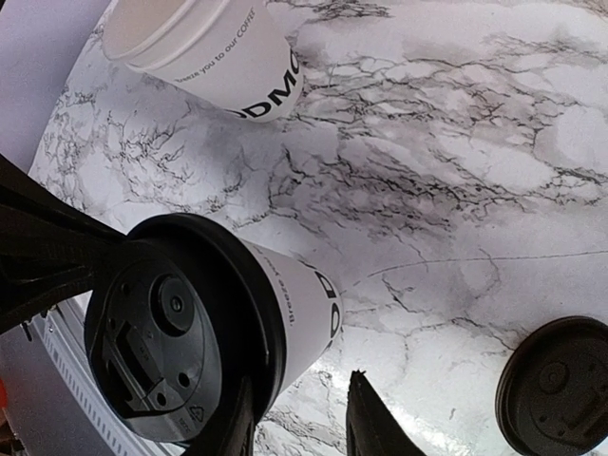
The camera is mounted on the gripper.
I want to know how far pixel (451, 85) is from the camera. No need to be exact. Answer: Somewhere near 18 cm.
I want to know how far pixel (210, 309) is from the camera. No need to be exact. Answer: Somewhere near 9 cm.
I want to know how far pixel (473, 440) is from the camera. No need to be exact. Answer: Somewhere near 15 cm.
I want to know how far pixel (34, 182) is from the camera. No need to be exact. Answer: Somewhere near 10 cm.
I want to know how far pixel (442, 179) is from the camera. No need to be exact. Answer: Somewhere near 18 cm.
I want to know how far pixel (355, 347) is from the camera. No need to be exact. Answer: Somewhere near 19 cm.
